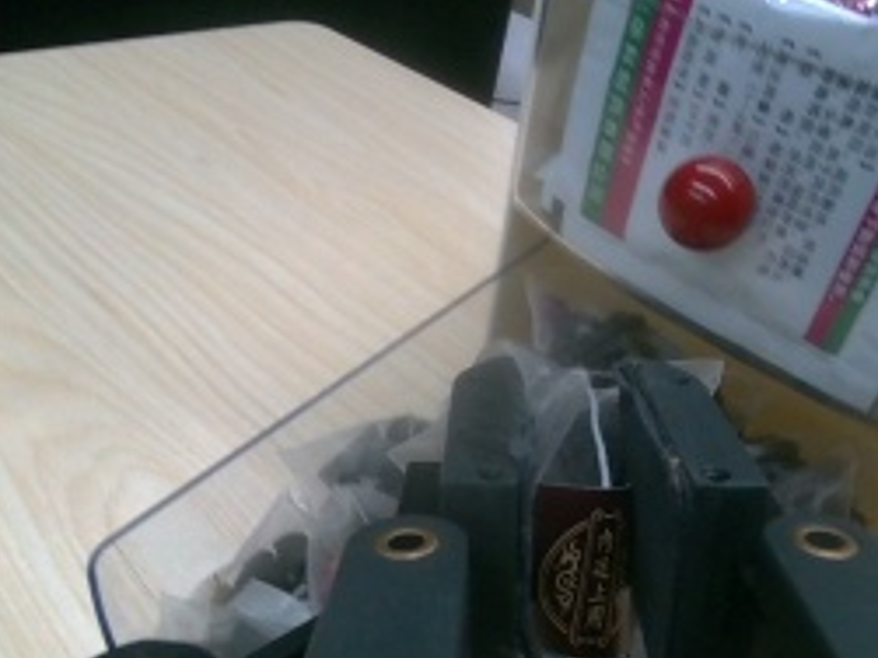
Width of the red knob please. (in centimeters) Answer: 1.7
For this image, determine the depth of the tea bag. (in centimeters) Answer: 8.9
Can you estimate how far the tea bag at pixel (582, 561) is from the red knob at pixel (708, 201) (centimeters)? Answer: 7.5
